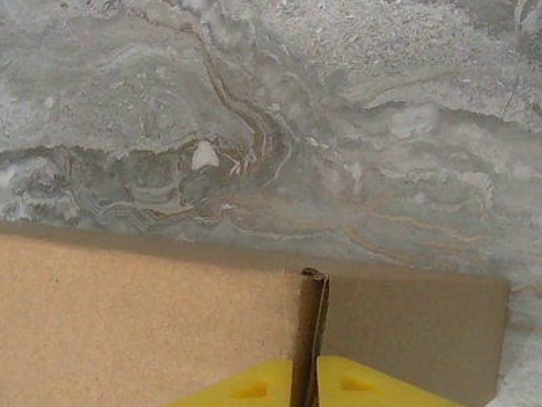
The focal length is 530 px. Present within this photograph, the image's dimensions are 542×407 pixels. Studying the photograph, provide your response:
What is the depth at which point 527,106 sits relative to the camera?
0.730ft

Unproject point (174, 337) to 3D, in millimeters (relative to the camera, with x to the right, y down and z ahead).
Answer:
(-21, 29, 119)

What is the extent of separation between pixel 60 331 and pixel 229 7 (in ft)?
0.800

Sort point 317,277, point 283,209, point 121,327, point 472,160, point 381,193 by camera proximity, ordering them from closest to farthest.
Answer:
point 317,277 → point 121,327 → point 472,160 → point 381,193 → point 283,209

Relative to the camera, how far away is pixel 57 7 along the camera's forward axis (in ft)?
1.449

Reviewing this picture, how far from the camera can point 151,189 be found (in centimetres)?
35.2

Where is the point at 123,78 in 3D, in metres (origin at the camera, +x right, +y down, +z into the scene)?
(-0.105, -0.090, 0.382)

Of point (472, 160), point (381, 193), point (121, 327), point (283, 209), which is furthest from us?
point (283, 209)

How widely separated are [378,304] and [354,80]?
17.9 centimetres

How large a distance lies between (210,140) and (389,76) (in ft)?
0.390

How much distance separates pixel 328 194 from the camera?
27.5 centimetres

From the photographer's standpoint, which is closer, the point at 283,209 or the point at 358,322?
the point at 358,322

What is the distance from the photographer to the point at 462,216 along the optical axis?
0.234 m

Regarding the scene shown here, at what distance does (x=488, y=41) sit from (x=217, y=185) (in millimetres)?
169

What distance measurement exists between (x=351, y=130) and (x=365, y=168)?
0.022m

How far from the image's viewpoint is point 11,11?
484 millimetres

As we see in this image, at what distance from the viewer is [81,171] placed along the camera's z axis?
39.7 cm

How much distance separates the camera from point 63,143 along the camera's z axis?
0.414 metres

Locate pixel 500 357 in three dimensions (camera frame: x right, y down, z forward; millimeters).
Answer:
(97, 65, 218)

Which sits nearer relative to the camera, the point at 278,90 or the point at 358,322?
the point at 358,322

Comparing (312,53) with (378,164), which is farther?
(312,53)

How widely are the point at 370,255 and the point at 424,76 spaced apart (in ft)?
0.299

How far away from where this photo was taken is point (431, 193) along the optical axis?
244 mm
